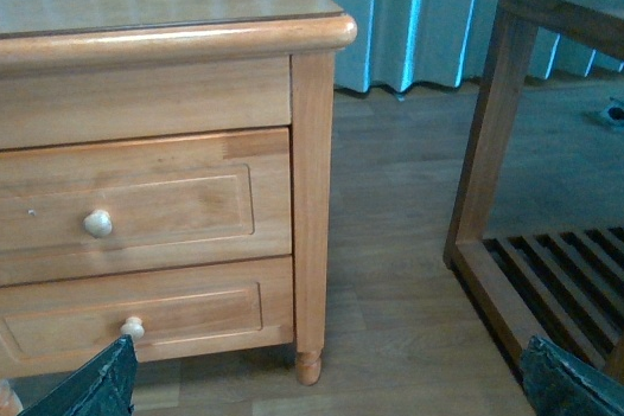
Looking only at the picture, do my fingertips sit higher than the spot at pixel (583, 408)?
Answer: yes
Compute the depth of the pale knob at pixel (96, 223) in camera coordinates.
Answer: 43.3 cm
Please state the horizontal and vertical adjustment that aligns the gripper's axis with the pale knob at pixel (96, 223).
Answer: 17.8 cm to the left / 13.3 cm down
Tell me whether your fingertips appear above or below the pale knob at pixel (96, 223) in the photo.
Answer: below
